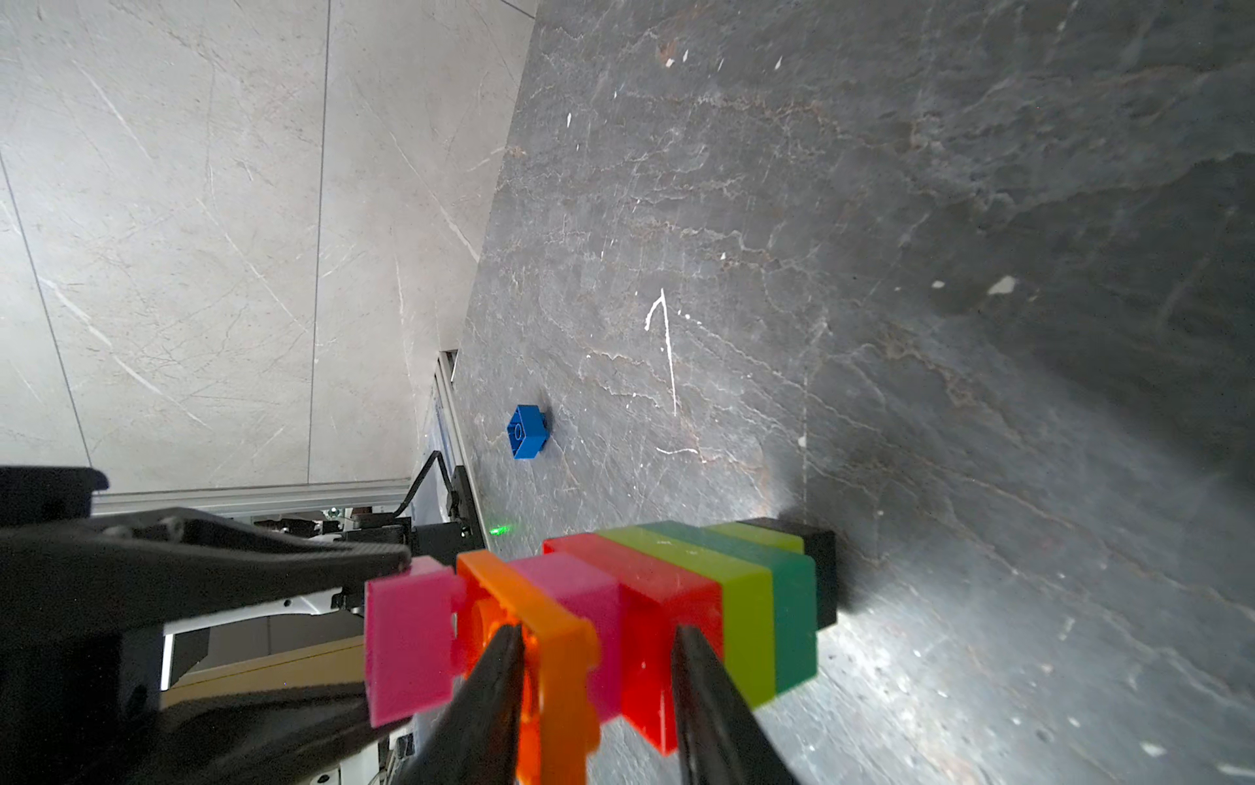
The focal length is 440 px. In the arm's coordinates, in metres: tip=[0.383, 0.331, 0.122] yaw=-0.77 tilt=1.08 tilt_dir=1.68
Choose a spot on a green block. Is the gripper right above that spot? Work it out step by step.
Green block: at (740, 598)
Spot straight below the gripper: (609, 644)
Offset right in the image ~ -0.001 m
Offset up in the image ~ 0.002 m
Image right, in the arm's axes = (cos(yaw), sin(yaw)) = (cos(-0.77), sin(-0.77)) = (0.718, -0.696)
Image up, in the arm's axes = (-sin(yaw), cos(yaw)) = (0.696, 0.718)
Move = offset right * image right + offset up * image up = -0.001 * (0.718, -0.696) + 0.002 * (0.696, 0.718) = (0.001, 0.002) m
Goal = tip + move = (0.383, 0.331) + (0.001, 0.002) = (0.384, 0.333) m
Distance to move = sqrt(0.001**2 + 0.002**2) = 0.002 m
Lined up (within 0.02 m)? 0.002 < 0.02, so yes
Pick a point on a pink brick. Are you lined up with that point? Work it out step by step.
Pink brick: at (408, 645)
Spot straight below the gripper: (609, 644)
Offset right in the image ~ -0.053 m
Offset up in the image ~ -0.010 m
Image right, in the arm's axes = (cos(yaw), sin(yaw)) = (cos(-0.77), sin(-0.77)) = (0.718, -0.696)
Image up, in the arm's axes = (-sin(yaw), cos(yaw)) = (0.696, 0.718)
Move = offset right * image right + offset up * image up = -0.053 * (0.718, -0.696) + (-0.010) * (0.696, 0.718) = (-0.045, 0.030) m
Goal = tip + move = (0.383, 0.331) + (-0.045, 0.030) = (0.338, 0.361) m
Distance to move = sqrt((-0.045)**2 + 0.030**2) = 0.054 m
Lined up (within 0.02 m)? 0.054 >= 0.02, so no
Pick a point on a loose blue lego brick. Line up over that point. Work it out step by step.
Loose blue lego brick: at (527, 432)
Spot straight below the gripper: (609, 644)
Offset right in the image ~ -0.254 m
Offset up in the image ~ 0.057 m
Image right, in the arm's axes = (cos(yaw), sin(yaw)) = (cos(-0.77), sin(-0.77)) = (0.718, -0.696)
Image up, in the arm's axes = (-sin(yaw), cos(yaw)) = (0.696, 0.718)
Move = offset right * image right + offset up * image up = -0.254 * (0.718, -0.696) + 0.057 * (0.696, 0.718) = (-0.143, 0.218) m
Goal = tip + move = (0.383, 0.331) + (-0.143, 0.218) = (0.240, 0.549) m
Distance to move = sqrt((-0.143)**2 + 0.218**2) = 0.261 m
Lined up to begin with (within 0.02 m)? 0.261 >= 0.02, so no
